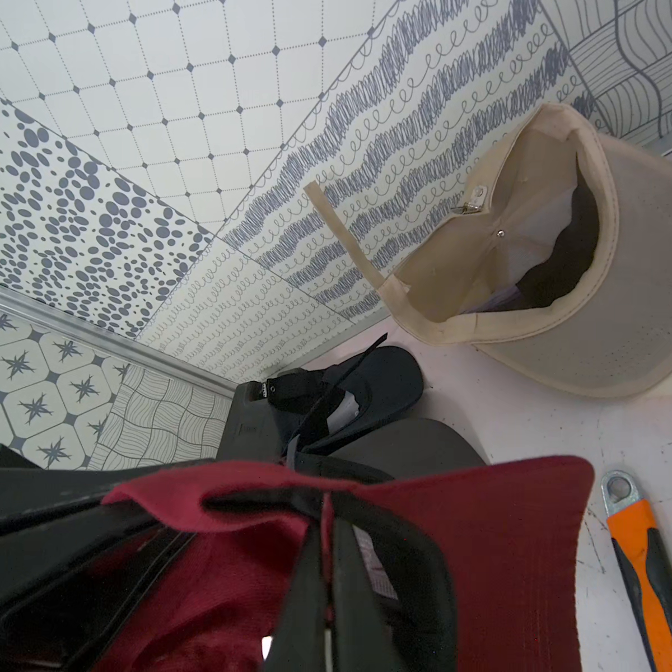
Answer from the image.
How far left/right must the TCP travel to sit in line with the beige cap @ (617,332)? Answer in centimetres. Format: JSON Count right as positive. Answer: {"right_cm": 23.2}
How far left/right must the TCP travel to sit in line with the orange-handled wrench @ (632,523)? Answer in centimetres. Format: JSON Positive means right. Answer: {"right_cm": 21.1}
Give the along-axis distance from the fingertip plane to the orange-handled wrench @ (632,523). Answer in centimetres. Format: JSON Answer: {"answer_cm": 11.4}
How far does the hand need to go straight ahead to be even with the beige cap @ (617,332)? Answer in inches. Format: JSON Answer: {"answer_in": 8.1}
